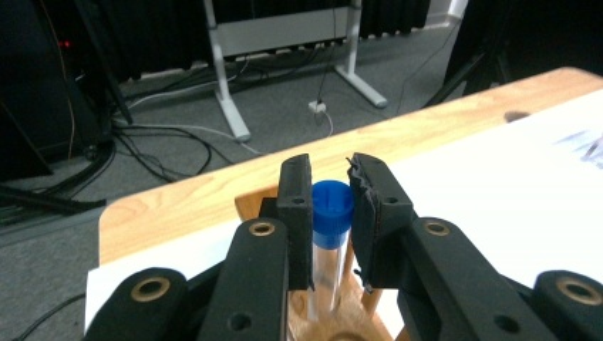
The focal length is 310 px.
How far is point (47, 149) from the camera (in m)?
1.169
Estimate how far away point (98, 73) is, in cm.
128.3
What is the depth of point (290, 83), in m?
1.821
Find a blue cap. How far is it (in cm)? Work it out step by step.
Location: (332, 192)
Edge pixels: (332, 180), (334, 247)
Size in the image = sqrt((334 - 332)^2 + (247 - 180)^2) = 67 px
True size ≈ 2.1 cm
Depth = focal length * true size / size in the image = 310 * 2.1 / 67 = 9.7 cm
